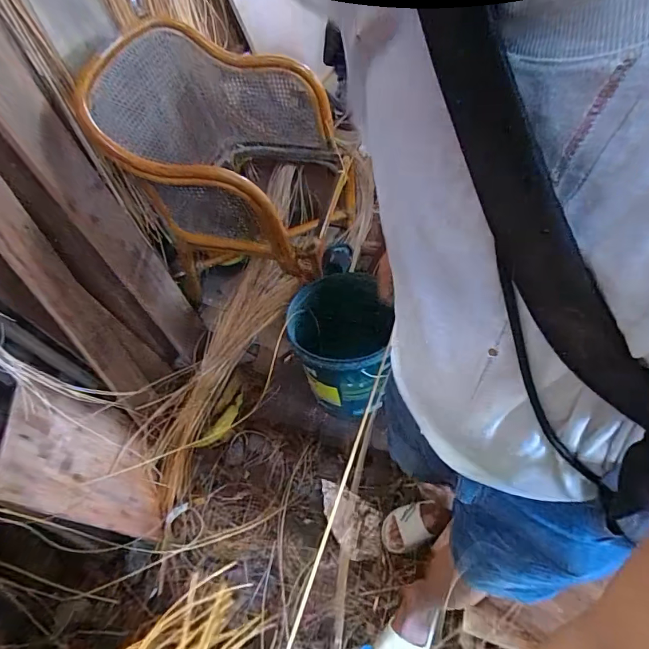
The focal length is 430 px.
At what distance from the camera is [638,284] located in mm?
151

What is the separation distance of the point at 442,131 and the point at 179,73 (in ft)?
4.399

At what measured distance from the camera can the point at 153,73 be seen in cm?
118.9

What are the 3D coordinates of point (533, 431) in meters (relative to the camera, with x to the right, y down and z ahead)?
(0.143, 0.073, 0.296)

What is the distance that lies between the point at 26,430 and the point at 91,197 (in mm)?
588

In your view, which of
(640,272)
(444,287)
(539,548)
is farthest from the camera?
(539,548)

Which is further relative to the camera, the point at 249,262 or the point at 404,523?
the point at 249,262

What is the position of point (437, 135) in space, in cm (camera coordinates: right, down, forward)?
(5.7, -9.6, 21.8)

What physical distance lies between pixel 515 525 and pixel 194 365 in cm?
112.8

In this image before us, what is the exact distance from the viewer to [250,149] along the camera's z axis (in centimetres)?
148.2

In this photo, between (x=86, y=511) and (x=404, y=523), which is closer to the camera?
(x=86, y=511)

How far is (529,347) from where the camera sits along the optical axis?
24.7 centimetres

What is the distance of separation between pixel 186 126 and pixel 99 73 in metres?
0.312

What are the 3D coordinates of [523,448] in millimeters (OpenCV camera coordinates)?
(145, 90, 315)

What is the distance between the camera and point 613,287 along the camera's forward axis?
0.161m

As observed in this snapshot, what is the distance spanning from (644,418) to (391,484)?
109.4 centimetres

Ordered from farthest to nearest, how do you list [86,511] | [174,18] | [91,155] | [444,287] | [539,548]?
[174,18], [91,155], [86,511], [539,548], [444,287]

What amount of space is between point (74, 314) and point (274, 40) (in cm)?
122.6

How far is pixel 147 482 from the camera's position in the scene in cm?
120.8

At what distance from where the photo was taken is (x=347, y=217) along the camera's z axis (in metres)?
1.537

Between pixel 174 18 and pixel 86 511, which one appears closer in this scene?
pixel 86 511

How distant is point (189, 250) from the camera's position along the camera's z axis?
1341mm

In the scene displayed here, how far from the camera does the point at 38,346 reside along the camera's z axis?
119.0cm
